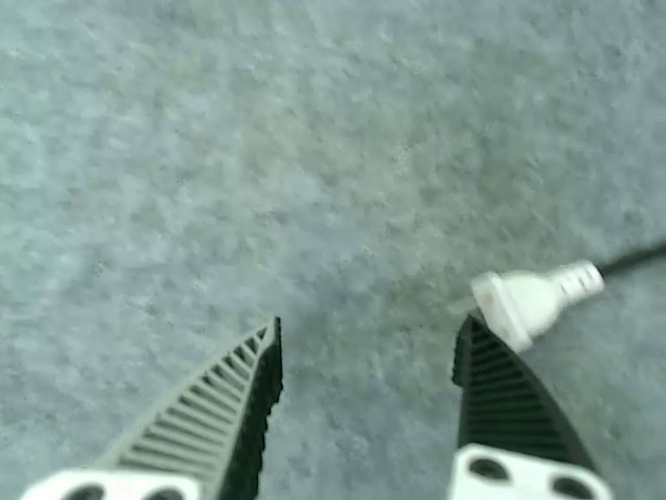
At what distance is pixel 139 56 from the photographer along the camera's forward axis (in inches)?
6.88

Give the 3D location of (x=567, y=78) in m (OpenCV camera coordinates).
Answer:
(0.090, -0.065, 0.179)

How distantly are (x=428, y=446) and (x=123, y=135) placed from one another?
147mm

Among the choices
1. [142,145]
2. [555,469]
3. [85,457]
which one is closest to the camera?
[555,469]

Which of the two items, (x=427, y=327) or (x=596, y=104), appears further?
(x=596, y=104)

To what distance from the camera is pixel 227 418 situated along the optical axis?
0.090 m

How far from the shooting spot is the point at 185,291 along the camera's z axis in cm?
15.5

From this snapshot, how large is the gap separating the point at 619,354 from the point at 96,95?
0.663 feet

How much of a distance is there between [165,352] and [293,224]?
59 millimetres

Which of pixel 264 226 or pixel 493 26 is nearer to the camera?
pixel 264 226

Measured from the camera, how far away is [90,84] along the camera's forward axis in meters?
0.172

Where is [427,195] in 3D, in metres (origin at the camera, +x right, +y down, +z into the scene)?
(0.034, -0.020, 0.166)

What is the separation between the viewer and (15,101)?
0.169 metres

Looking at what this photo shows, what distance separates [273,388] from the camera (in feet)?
0.373

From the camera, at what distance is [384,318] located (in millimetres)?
156

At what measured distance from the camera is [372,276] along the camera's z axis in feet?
0.521

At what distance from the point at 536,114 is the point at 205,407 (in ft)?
0.504

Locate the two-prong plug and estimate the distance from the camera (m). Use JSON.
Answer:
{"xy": [530, 300], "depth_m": 0.143}
